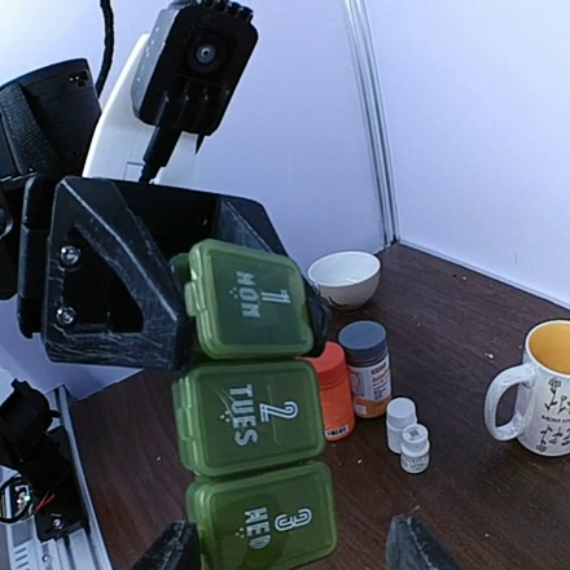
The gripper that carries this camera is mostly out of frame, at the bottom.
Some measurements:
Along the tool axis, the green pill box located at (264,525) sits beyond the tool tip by 0.01 meters.
